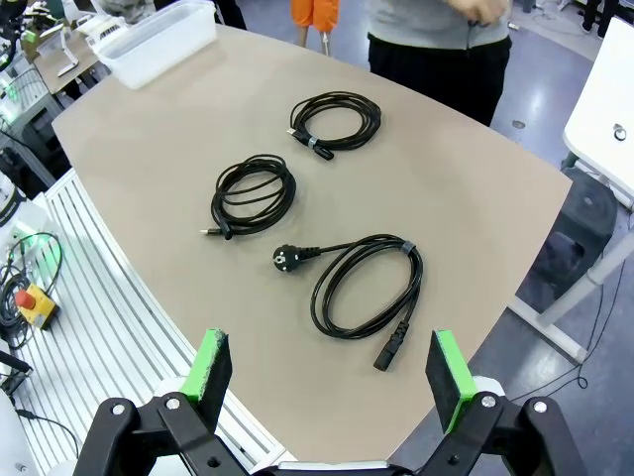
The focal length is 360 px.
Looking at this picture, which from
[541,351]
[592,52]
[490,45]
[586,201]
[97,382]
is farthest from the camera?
[592,52]

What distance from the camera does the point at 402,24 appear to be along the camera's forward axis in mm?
680

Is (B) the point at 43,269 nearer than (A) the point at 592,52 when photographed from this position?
Yes

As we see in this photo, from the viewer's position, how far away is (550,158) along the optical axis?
5.448ft

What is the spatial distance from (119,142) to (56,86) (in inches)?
50.36

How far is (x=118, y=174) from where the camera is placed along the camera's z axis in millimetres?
636

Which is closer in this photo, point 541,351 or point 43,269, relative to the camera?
point 43,269

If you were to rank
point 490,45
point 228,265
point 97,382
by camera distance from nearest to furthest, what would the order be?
1. point 228,265
2. point 97,382
3. point 490,45

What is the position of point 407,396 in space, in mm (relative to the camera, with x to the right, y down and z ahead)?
(102, 170, 380)

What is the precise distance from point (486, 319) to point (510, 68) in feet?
8.02

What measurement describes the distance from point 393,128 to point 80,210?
0.82 meters

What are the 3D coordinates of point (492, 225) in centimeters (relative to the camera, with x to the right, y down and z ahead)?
(25.2, -3.4, 47.7)

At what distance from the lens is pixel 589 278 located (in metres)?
0.84

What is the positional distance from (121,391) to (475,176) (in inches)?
28.89

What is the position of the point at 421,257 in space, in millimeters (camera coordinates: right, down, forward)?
(132, 11, 449)

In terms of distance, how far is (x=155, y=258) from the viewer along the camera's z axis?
0.52 metres

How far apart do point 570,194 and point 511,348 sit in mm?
617

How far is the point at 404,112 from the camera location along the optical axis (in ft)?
2.02

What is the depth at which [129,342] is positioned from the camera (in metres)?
0.61

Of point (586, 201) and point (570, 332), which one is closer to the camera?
point (586, 201)

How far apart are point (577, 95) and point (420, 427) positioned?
2.39 m

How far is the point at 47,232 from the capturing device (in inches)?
30.44

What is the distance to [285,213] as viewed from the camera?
528 mm
